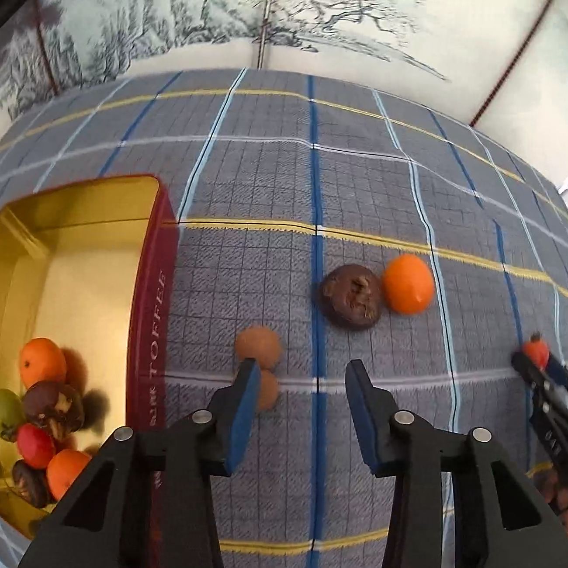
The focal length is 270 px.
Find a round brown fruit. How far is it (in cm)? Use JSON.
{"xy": [260, 344], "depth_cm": 13.8}
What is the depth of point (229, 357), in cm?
15.2
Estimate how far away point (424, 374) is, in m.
0.168
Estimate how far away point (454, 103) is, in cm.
40.7
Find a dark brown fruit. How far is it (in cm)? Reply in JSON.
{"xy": [350, 296], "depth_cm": 15.5}
